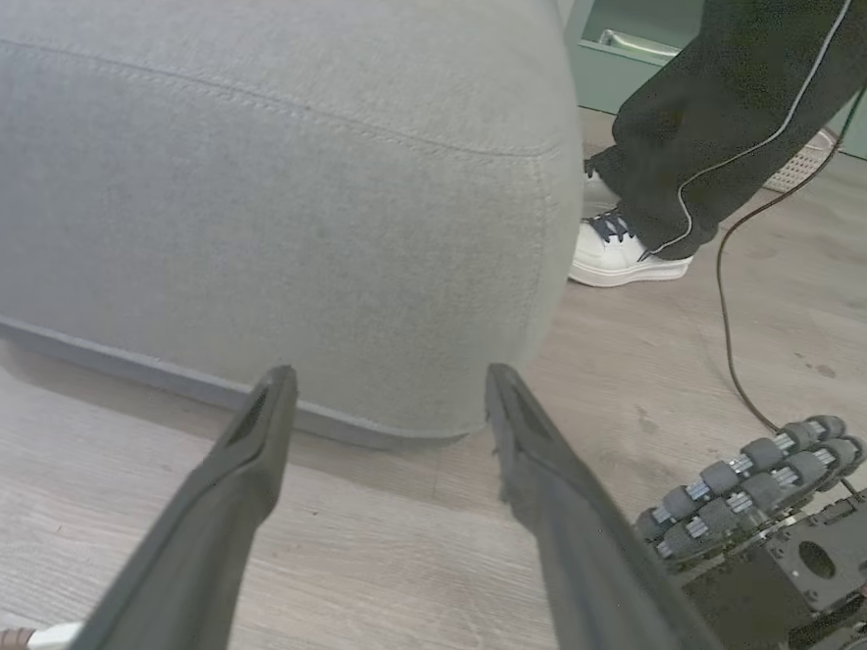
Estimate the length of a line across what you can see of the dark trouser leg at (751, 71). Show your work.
True size ≈ 19.5 cm
Opposite edges: (701, 21), (814, 134)
Size in pixels = √((814 - 701)² + (134 - 21)²) = 160 px
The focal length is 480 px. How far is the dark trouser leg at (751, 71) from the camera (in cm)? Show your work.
Depth = focal length × true size / size in pixels = 480 × 19.5 / 160 = 58.5 cm
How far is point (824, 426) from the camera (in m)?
0.341
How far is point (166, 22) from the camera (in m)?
0.264
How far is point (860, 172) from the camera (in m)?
1.487
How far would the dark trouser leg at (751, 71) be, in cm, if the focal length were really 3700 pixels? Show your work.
Depth = focal length × true size / size in pixels = 3700 × 19.5 / 160 = 450.9 cm
